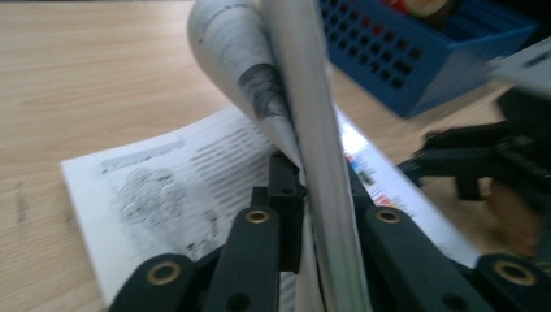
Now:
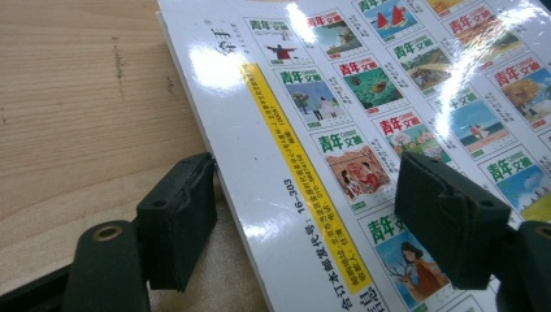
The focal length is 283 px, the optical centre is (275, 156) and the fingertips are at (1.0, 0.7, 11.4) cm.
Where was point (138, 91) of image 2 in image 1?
[38, 231]
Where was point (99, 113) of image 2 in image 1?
[0, 260]
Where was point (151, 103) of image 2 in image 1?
[50, 240]
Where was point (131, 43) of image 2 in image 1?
[35, 186]
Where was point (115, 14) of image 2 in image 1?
[20, 161]
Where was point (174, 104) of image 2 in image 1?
[71, 236]
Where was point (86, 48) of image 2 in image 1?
out of view
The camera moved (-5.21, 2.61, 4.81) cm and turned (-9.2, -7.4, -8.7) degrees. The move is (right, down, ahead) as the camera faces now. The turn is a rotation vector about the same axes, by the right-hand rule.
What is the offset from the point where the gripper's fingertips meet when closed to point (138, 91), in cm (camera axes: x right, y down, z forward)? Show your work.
Same point in image 1: (38, 231)
Lens distortion: small
Corrected for the turn = (38, 231) rotated by (9.2, 7.4, 8.7) degrees = (94, 150)
Parallax in y = 150 - 91 = 59 px
Pixels from centre = 150 - 156 = -6 px
Depth = (focal length · move down - pixels from centre · move ahead) / parallax = (283 · 2.61 - (-6) · 4.81) / 59 = (738.63 - (-28.86)) / 59 = 767.49 / 59 = 13.0 cm
Right of the camera = (x - centre x) · depth / focal length = (138 - 275) · 13.0 / 283 = -6.3 cm
Down from the camera = (y - centre y) · depth / focal length = (91 - 156) · 13.0 / 283 = -3.0 cm
From the fingertips = (right, down, depth) - fingertips = (-6.3, -3.0, 13.0) - (1.0, 0.7, 11.4) = (-7.3, -3.7, 1.6) cm
If I closed now, would that point be between the fingertips? no
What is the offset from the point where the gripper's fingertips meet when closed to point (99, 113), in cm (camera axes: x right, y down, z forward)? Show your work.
Same point in image 1: (0, 260)
Lens distortion: small
Corrected for the turn = (0, 260) rotated by (9.2, 7.4, 8.7) degrees = (63, 169)
Parallax in y = 169 - 113 = 56 px
Pixels from centre = 169 - 156 = 13 px
Depth = (focal length · move down - pixels from centre · move ahead) / parallax = (283 · 2.61 - 13 · 4.81) / 56 = (738.63 - 62.53) / 56 = 676.1 / 56 = 12.1 cm
Right of the camera = (x - centre x) · depth / focal length = (99 - 275) · 12.1 / 283 = -7.5 cm
Down from the camera = (y - centre y) · depth / focal length = (113 - 156) · 12.1 / 283 = -1.8 cm
From the fingertips = (right, down, depth) - fingertips = (-7.5, -1.8, 12.1) - (1.0, 0.7, 11.4) = (-8.5, -2.5, 0.7) cm
If I closed now, would that point be between the fingertips? no
